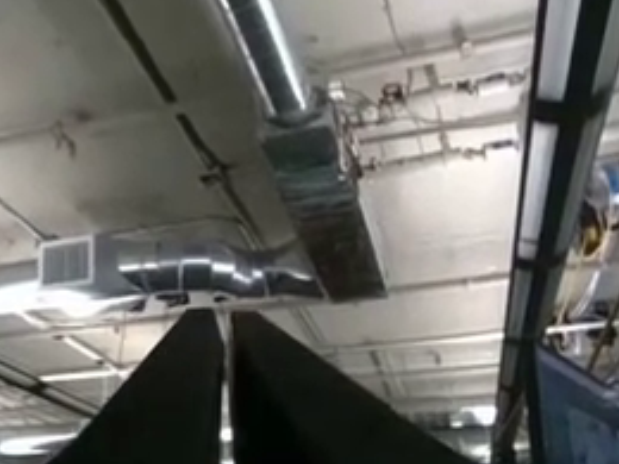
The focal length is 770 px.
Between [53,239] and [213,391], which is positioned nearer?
[213,391]

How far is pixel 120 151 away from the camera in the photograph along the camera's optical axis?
132.23 inches

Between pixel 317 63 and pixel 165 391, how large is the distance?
2808 millimetres

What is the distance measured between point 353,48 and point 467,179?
1.015m

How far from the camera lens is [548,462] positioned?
1154mm

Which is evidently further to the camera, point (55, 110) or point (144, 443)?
point (55, 110)

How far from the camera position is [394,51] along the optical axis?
2.781 meters

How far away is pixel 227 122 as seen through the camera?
3.252 m

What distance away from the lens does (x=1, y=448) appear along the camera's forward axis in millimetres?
5423

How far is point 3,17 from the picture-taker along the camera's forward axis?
2.563 meters

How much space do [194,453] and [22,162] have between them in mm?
3587

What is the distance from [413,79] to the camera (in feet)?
9.582

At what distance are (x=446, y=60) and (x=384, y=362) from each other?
286.3cm

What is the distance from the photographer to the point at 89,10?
2.585m

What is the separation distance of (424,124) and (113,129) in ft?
4.195

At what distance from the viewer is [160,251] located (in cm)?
399.7

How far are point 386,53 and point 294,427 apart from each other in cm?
280.5

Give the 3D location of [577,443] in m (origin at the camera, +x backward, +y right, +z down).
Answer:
(-1.267, 0.391, 0.317)

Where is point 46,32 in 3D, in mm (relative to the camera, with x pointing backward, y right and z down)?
(-2648, -944, -724)

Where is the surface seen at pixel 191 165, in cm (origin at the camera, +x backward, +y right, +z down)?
(-352.0, -54.5, -30.7)

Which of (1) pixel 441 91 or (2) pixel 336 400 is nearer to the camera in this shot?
(2) pixel 336 400
